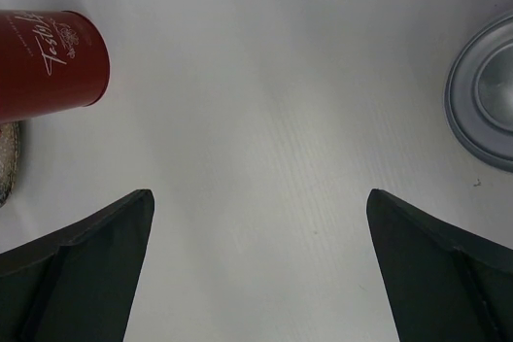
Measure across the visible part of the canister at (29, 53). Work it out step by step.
True size ≈ 8.1 cm
Opposite edges: (29, 11), (29, 117)
Size in the image = 117 - 11 = 106 px
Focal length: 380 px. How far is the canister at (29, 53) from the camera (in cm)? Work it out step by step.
Distance from the camera = focal length × true size / size in the image = 380 × 8.1 / 106 = 29.0 cm
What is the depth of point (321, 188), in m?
0.282
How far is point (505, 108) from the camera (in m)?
0.217
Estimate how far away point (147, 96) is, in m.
0.324
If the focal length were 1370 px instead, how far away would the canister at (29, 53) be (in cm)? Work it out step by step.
Distance from the camera = focal length × true size / size in the image = 1370 × 8.1 / 106 = 104.7 cm
